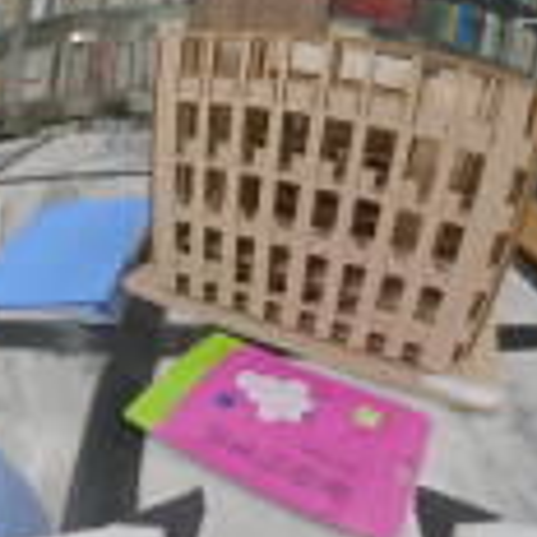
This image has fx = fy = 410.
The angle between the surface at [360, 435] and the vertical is 87°.
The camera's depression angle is 28°.
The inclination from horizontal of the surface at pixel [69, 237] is 4°.
